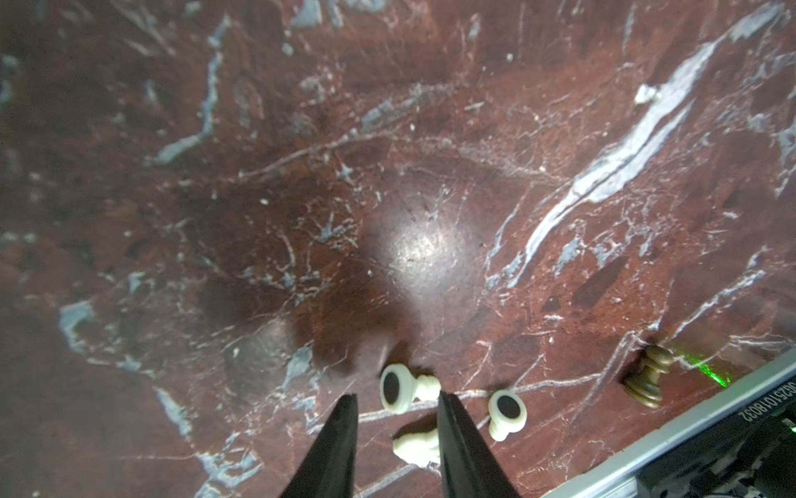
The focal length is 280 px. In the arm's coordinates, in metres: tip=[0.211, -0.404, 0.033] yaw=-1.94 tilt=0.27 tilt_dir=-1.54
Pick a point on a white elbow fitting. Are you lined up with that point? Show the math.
White elbow fitting: at (402, 388)
Where the gripper would land: (393, 392)
Error right in the image ≈ 0.004 m
Error up in the image ≈ 0.001 m
Image right, in the arm's axes = (cos(yaw), sin(yaw)) = (cos(-1.94), sin(-1.94)) = (-0.361, -0.933)
Image up, in the arm's axes = (-sin(yaw), cos(yaw)) = (0.933, -0.361)
Move = error right × image right + error up × image up = 0.004 × (-0.361, -0.933) + 0.001 × (0.933, -0.361) = (-0.001, -0.004) m
Target = tip + move = (0.211, -0.404) + (-0.001, -0.004) = (0.210, -0.408) m
Distance to move = √((-0.001)² + (-0.004)²) = 0.004 m
Lined up (within 0.02 m)? 0.004 < 0.02, so yes
